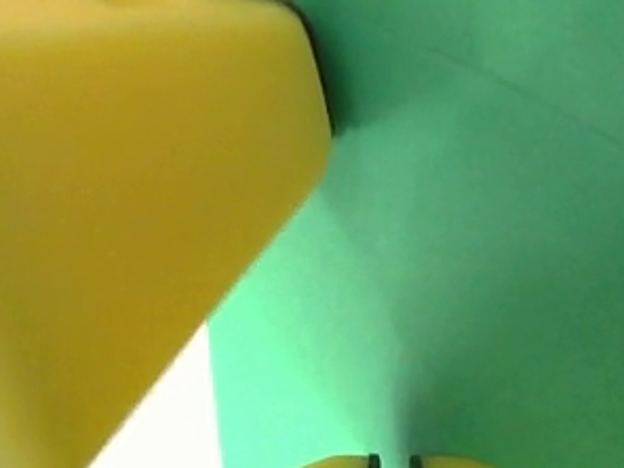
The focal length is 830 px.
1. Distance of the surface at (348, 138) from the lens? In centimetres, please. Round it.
approx. 8 cm
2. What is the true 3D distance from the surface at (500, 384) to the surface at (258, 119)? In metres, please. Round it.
approx. 0.03 m
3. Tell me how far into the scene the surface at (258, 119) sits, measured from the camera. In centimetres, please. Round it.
approx. 7 cm
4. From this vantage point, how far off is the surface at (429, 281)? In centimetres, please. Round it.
approx. 8 cm
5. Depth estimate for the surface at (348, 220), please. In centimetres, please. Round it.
approx. 8 cm
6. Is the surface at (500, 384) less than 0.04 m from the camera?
no
